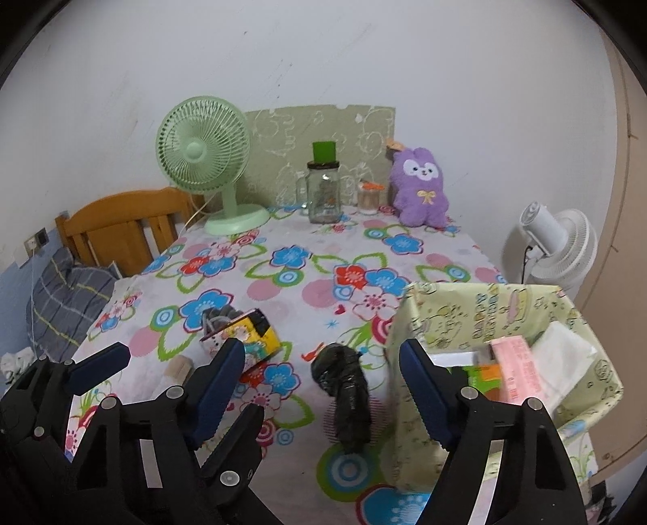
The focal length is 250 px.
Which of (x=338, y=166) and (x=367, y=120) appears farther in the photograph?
(x=367, y=120)

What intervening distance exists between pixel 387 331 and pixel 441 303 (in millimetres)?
101

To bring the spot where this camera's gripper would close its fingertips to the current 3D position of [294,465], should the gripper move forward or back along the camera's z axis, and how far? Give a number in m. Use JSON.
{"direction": "forward", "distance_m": 0.035}

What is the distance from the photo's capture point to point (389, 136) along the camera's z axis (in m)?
0.568

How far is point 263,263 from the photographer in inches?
17.05

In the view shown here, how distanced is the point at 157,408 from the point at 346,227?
52.4 cm

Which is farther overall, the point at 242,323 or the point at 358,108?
the point at 358,108

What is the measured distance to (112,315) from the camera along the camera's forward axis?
0.318m

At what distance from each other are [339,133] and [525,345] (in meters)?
0.616

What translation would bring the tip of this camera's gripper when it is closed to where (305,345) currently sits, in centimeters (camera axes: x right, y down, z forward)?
(-2.0, 4.2, 15.1)

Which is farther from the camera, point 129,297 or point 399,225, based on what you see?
point 399,225

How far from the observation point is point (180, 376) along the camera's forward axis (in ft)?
0.733

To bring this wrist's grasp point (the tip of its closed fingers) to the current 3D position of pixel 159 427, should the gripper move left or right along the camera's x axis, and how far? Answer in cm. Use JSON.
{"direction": "left", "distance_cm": 4.9}

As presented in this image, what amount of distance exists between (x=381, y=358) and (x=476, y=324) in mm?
108

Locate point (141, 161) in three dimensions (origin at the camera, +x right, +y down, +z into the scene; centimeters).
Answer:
(-60.1, -38.8, 60.6)

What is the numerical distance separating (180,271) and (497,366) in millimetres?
505

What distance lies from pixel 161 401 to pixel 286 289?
0.306m

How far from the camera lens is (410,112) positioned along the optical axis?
52.2 centimetres

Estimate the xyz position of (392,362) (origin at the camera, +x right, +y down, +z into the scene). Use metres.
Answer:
(0.067, 0.080, 0.219)

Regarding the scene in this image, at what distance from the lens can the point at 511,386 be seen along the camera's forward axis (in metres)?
0.153

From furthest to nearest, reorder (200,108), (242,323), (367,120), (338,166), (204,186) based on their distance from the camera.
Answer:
(367,120) → (338,166) → (204,186) → (200,108) → (242,323)

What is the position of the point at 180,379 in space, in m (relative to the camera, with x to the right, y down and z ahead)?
(-0.152, 0.110, 0.221)

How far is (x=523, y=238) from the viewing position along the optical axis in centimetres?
67.6

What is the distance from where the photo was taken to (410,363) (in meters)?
0.098

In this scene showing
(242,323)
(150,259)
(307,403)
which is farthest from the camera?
(150,259)

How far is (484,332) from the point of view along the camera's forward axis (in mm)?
213

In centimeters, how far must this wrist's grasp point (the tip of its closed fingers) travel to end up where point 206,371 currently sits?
6.5
